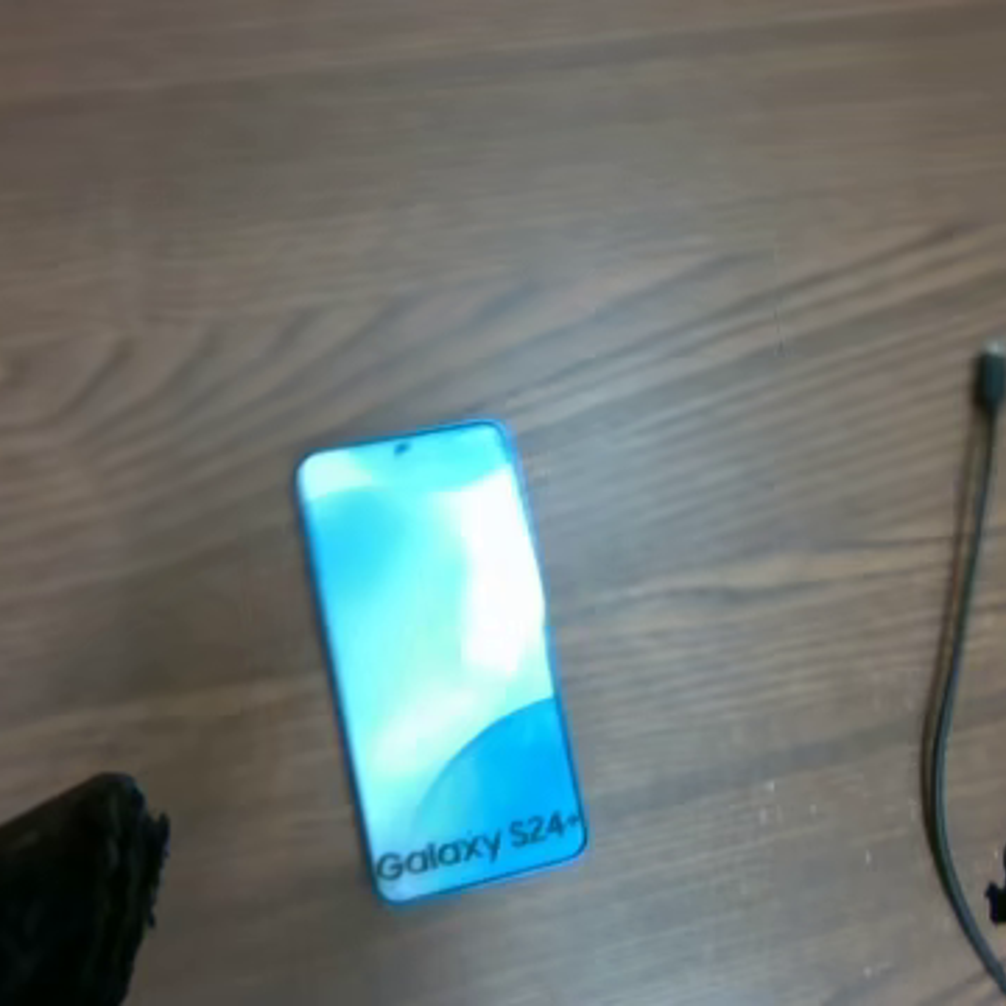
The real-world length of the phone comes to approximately 156 mm.
